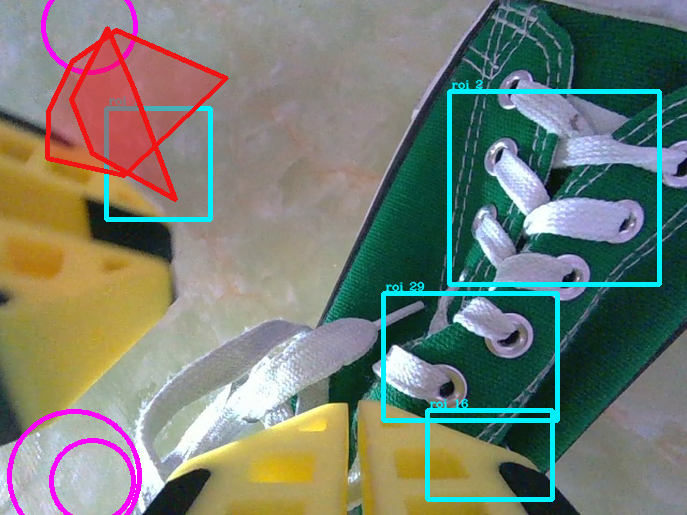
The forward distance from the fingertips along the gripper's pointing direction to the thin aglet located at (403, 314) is 1 in.
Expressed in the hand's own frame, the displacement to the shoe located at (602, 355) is 2 in to the right, 1 in up and 0 in forward.
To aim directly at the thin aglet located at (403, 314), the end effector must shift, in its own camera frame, up.
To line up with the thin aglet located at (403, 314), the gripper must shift right.
